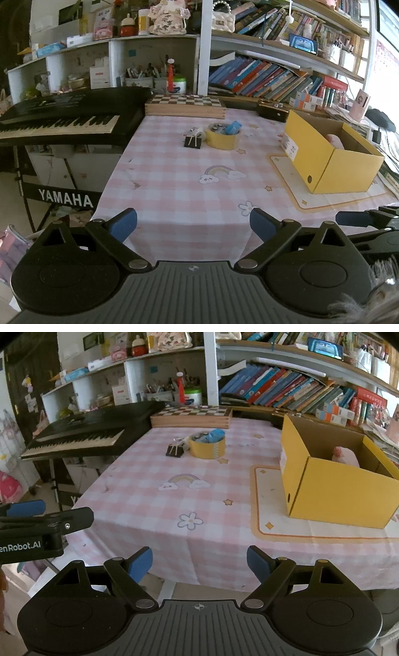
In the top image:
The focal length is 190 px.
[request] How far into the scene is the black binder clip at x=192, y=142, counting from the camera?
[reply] 18.3 inches
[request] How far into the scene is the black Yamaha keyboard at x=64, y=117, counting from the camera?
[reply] 22.6 inches
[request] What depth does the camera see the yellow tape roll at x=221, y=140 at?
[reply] 17.9 inches
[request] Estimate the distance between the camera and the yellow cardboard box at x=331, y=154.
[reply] 11.2 inches
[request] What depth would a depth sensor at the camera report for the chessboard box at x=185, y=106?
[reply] 24.4 inches
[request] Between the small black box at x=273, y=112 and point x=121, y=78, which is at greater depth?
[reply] point x=121, y=78
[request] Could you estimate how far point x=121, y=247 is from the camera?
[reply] 2.7 inches
